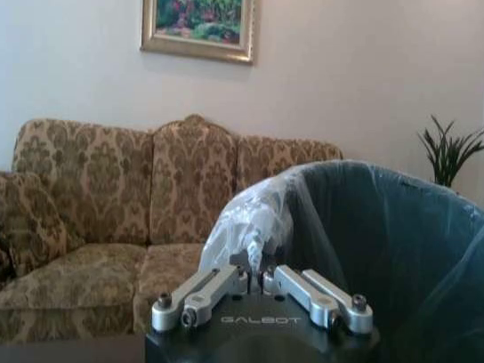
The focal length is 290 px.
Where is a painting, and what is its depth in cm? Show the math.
Position in the image: (198, 11)
Edge pixels: (143, 2), (254, 6)
Size in the image = sqrt((254 - 143)**2 + (6 - 2)**2) = 111 px
True size ~ 79.5 cm
Distance = focal length * true size / size in the image = 290 * 79.5 / 111 = 207.7 cm
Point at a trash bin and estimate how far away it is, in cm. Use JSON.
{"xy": [394, 237], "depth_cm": 27.4}
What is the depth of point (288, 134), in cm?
226.1
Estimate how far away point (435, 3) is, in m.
2.513
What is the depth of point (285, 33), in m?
2.233
